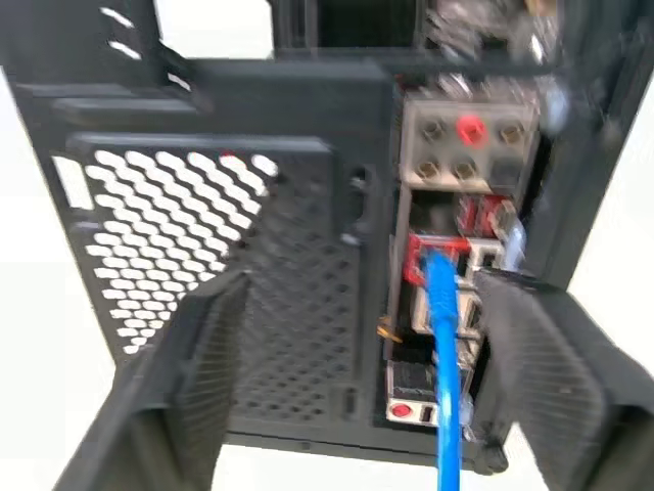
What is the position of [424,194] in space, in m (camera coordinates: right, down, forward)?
(0.033, -0.017, 0.130)

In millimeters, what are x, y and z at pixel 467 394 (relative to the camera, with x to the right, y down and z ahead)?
(64, 65, 177)

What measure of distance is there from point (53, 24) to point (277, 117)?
0.216 ft

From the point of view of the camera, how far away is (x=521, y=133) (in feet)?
0.385

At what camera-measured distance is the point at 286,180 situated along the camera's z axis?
0.425 feet

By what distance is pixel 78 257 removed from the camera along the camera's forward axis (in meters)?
0.155

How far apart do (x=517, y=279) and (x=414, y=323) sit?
76 mm

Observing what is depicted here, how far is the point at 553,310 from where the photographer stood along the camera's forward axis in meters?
0.072

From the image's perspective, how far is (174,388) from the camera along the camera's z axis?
0.061m

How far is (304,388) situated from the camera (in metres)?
0.183

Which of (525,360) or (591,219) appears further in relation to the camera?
(591,219)

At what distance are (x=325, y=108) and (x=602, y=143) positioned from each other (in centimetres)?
8.0

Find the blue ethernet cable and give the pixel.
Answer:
(441,339)

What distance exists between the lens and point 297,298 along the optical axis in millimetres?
156

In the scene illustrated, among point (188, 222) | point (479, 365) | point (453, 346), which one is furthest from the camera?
point (479, 365)

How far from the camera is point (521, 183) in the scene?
0.411ft

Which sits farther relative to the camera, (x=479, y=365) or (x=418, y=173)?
(x=479, y=365)

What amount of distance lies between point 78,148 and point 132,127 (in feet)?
0.069
